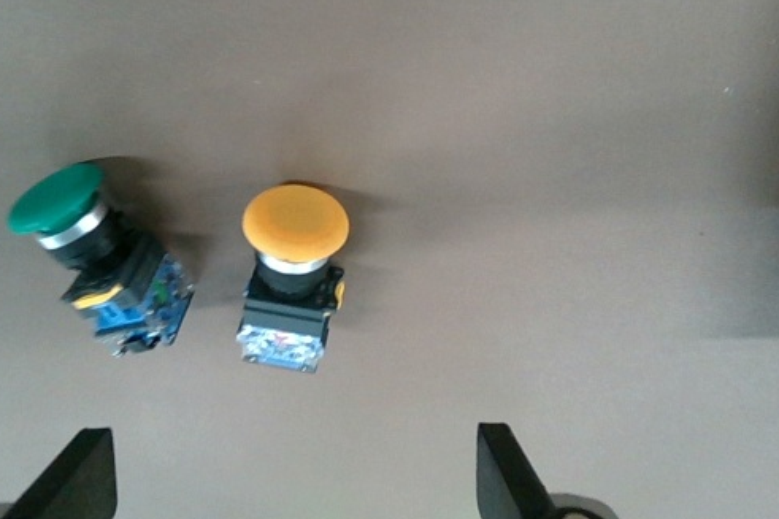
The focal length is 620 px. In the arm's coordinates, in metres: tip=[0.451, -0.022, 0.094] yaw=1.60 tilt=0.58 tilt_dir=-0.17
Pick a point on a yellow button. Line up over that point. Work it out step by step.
Yellow button: at (292, 272)
Spot straight below the gripper: (334, 249)
Offset right in the picture ≈ -0.016 m
Offset up in the picture ≈ -0.010 m
Picture right, in the arm's axes = (cos(yaw), sin(yaw)) = (cos(1.60), sin(1.60)) = (-0.029, 1.000)
Picture up, in the arm's axes = (-sin(yaw), cos(yaw)) = (-1.000, -0.029)
Move = offset right · picture right + offset up · picture up = -0.016 · (-0.029, 1.000) + (-0.010) · (-1.000, -0.029) = (0.010, -0.016) m
Goal = tip + move = (0.451, -0.022) + (0.010, -0.016) = (0.461, -0.038) m
Distance to move = √(0.010² + (-0.016)²) = 0.019 m
Lined up already (within 0.02 m)? 0.019 < 0.02, so yes
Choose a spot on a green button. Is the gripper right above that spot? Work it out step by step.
Green button: at (95, 256)
Spot straight below the gripper: (334, 249)
Offset right in the picture ≈ -0.094 m
Offset up in the picture ≈ -0.010 m
Picture right, in the arm's axes = (cos(yaw), sin(yaw)) = (cos(1.60), sin(1.60)) = (-0.029, 1.000)
Picture up, in the arm's axes = (-sin(yaw), cos(yaw)) = (-1.000, -0.029)
Move = offset right · picture right + offset up · picture up = -0.094 · (-0.029, 1.000) + (-0.010) · (-1.000, -0.029) = (0.013, -0.094) m
Goal = tip + move = (0.451, -0.022) + (0.013, -0.094) = (0.464, -0.116) m
Distance to move = √(0.013² + (-0.094)²) = 0.095 m
Lined up (within 0.02 m)? 0.095 ≥ 0.02, so no
